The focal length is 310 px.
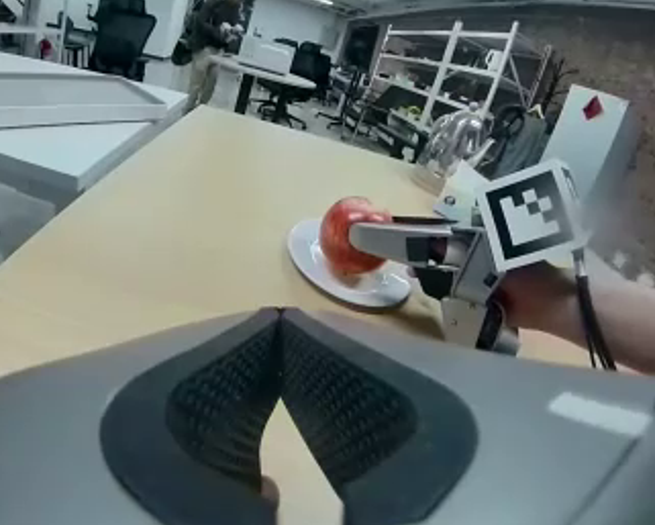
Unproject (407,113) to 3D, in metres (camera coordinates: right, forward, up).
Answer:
(1.204, 4.042, 2.051)

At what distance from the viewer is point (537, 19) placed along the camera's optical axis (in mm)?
2554

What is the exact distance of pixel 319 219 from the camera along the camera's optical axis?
0.438m

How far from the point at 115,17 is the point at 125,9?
11.3 cm

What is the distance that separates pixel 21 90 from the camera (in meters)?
0.334

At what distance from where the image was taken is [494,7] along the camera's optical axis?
3.006 metres

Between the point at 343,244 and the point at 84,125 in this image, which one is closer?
the point at 343,244

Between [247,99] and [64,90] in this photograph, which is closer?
[64,90]

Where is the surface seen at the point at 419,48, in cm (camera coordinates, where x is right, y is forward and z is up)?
(158.1, 401.8, 321.4)

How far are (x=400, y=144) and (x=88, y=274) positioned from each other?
1554mm

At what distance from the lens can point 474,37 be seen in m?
2.763

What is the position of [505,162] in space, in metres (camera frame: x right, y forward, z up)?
(1.702, 2.677, 0.838)

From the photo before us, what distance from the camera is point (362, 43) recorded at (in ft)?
13.783

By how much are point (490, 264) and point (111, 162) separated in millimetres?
469

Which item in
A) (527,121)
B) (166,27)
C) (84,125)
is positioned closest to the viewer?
(84,125)

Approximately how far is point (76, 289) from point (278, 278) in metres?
0.184

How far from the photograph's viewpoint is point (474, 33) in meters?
2.698

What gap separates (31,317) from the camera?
169 mm

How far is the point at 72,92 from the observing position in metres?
0.412

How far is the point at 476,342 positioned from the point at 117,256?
0.328 metres

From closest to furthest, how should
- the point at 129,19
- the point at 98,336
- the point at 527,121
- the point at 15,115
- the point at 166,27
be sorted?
the point at 98,336, the point at 15,115, the point at 129,19, the point at 527,121, the point at 166,27

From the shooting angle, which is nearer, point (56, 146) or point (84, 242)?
point (84, 242)

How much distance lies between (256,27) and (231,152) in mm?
5315
